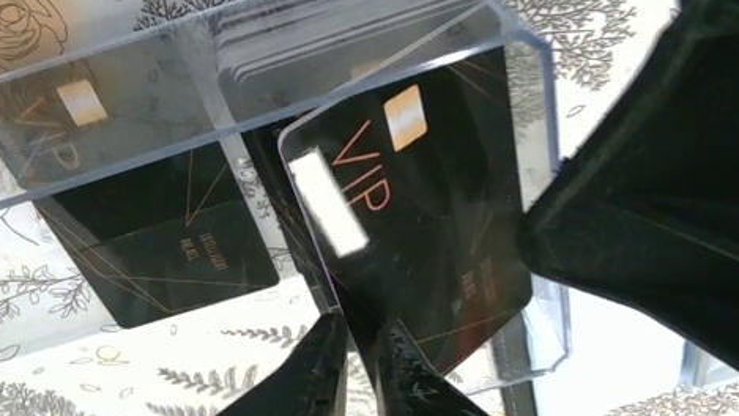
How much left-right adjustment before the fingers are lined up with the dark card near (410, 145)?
1.0 cm right
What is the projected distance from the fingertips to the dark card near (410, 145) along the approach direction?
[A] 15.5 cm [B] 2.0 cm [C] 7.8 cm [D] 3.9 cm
[B]
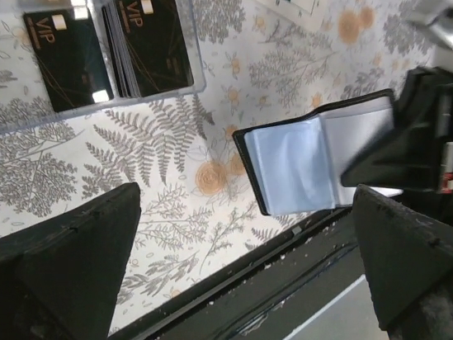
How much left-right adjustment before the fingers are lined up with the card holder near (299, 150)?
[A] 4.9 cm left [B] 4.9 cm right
[B]
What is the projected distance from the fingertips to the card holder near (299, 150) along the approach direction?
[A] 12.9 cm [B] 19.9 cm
[A]
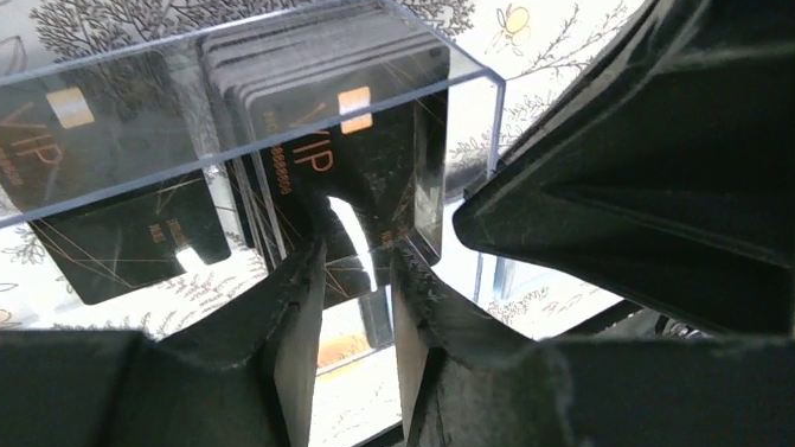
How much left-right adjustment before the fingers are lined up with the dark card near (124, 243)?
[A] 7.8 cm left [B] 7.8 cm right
[A]
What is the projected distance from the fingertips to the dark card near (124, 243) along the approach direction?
1.3 cm
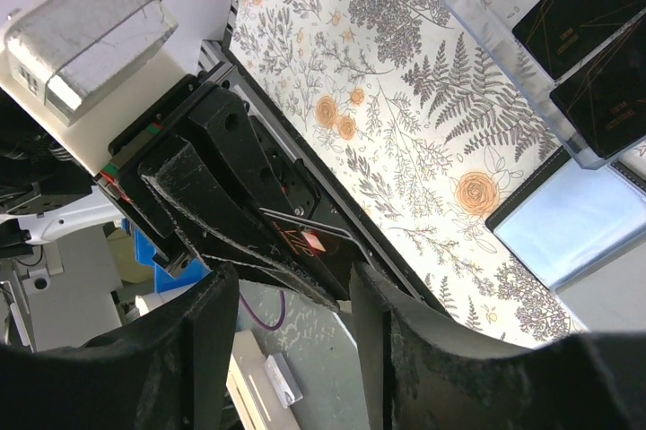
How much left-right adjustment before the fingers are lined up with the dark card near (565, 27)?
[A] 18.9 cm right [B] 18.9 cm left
[A]
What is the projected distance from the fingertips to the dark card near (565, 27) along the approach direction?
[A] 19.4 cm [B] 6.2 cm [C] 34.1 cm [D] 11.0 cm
[A]
